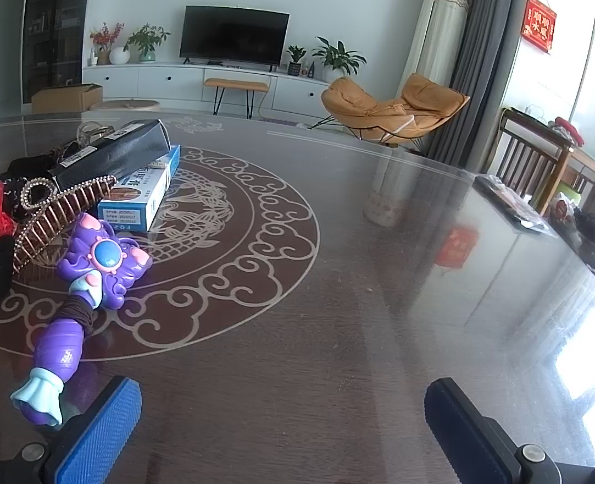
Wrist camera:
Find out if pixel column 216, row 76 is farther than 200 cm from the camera yes
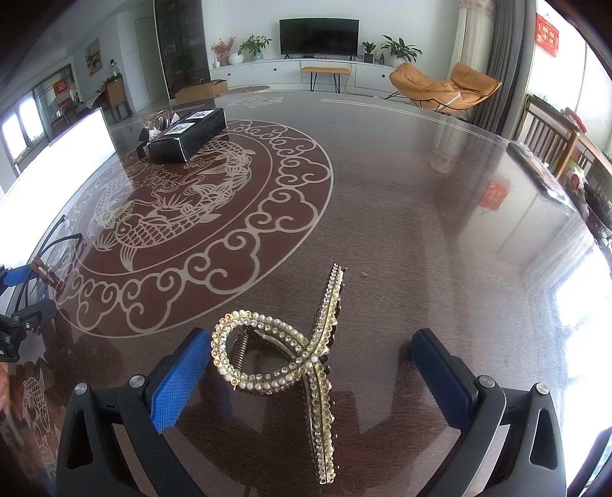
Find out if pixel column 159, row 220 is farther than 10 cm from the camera yes
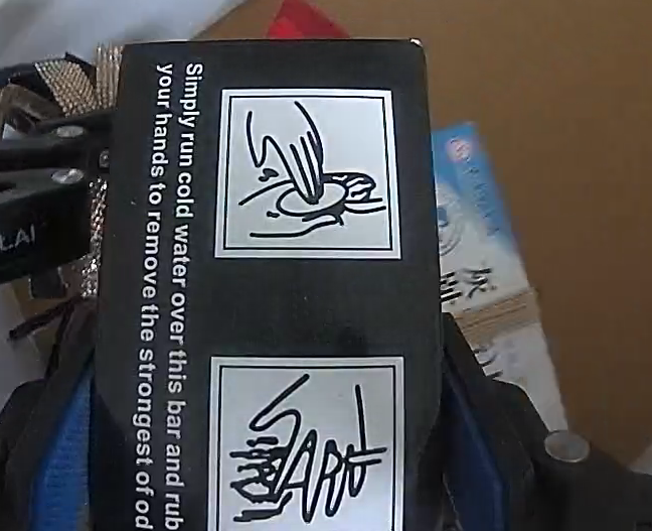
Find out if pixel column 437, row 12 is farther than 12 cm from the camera yes
